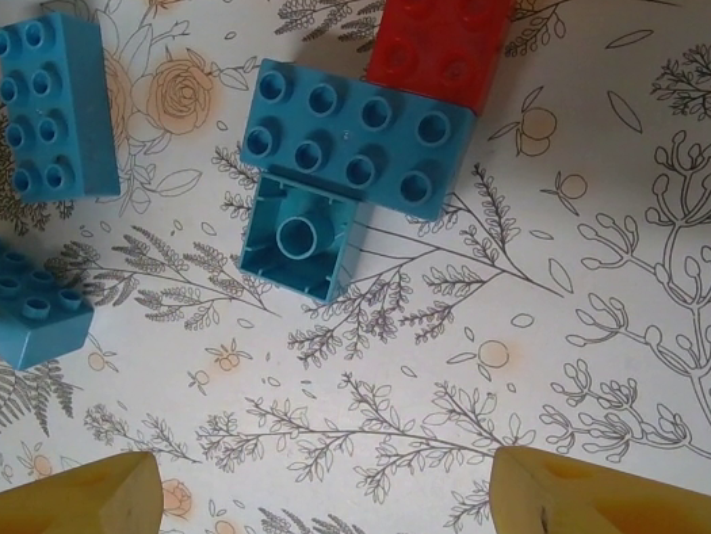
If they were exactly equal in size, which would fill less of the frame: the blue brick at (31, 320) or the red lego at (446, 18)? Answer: the blue brick
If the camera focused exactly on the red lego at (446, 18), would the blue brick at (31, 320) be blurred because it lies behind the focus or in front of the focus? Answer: behind the focus
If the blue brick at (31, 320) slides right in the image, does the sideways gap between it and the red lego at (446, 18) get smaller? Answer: yes
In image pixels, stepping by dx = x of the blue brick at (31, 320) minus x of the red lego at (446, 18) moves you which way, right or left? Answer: left
